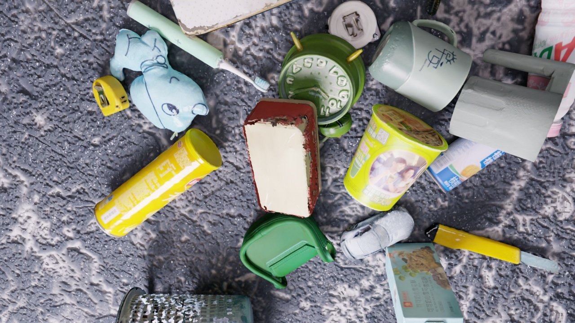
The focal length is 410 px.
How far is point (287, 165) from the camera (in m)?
0.532
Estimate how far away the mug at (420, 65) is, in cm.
53.9
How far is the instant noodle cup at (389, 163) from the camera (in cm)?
57.7
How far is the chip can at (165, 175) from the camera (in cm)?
64.0
